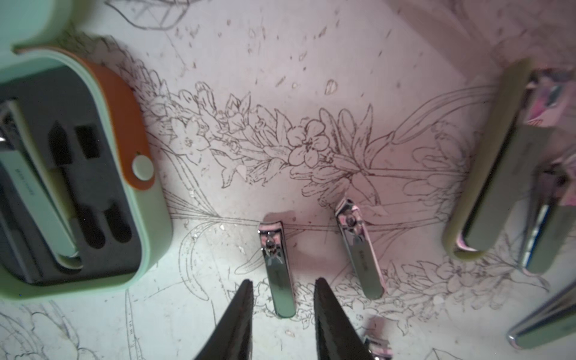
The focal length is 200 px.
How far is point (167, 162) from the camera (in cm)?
10.8
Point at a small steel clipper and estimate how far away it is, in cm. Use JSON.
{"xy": [349, 216], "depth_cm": 9.5}
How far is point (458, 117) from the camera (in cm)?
9.3
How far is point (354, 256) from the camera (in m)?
0.10
